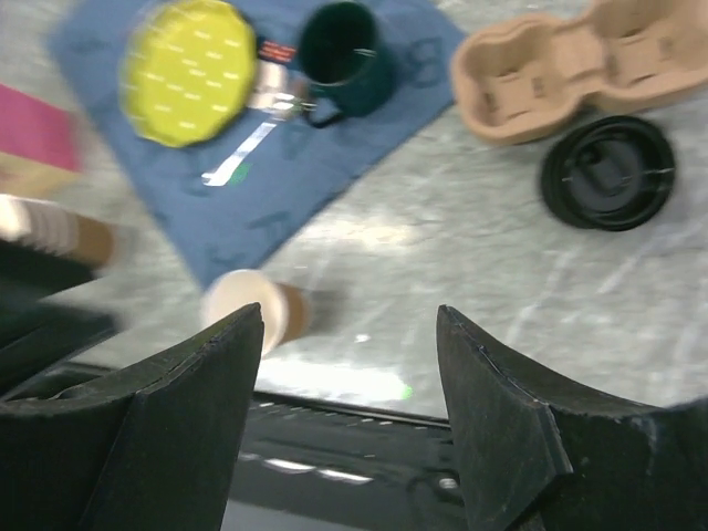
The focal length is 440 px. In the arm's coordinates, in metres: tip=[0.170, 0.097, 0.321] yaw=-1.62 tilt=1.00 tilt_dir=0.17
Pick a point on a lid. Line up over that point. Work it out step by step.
Lid: pixel (597, 155)
Where the gripper would land: (459, 306)
Error right in the image ≈ 0.125 m
Error up in the image ≈ 0.127 m
Image right, in the arm's axes = (cos(yaw), sin(yaw)) = (cos(-1.62), sin(-1.62)) = (-0.049, -0.999)
Image up, in the arm's axes = (-sin(yaw), cos(yaw)) = (0.999, -0.049)
Move = error right × image right + error up × image up = 0.125 × (-0.049, -0.999) + 0.127 × (0.999, -0.049) = (0.121, -0.131) m
New position = tip + move = (0.170, 0.097) + (0.121, -0.131) = (0.291, -0.034) m
Distance to move = √(0.121² + (-0.131)²) = 0.178 m
Lined up before the move (within 0.02 m)? 0.178 ≥ 0.02, so no
